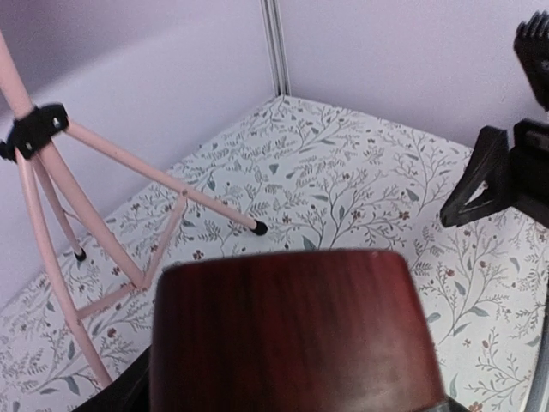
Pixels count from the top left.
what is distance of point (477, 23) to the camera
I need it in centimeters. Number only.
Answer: 38.9
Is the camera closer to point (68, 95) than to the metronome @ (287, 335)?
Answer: no
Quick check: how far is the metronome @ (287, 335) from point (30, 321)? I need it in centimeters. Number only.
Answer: 53.8
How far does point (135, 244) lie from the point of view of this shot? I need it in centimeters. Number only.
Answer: 44.8
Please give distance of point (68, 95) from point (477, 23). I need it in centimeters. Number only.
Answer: 74.5
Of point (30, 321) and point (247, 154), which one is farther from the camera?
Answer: point (247, 154)
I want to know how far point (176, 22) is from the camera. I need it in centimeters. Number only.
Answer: 48.5
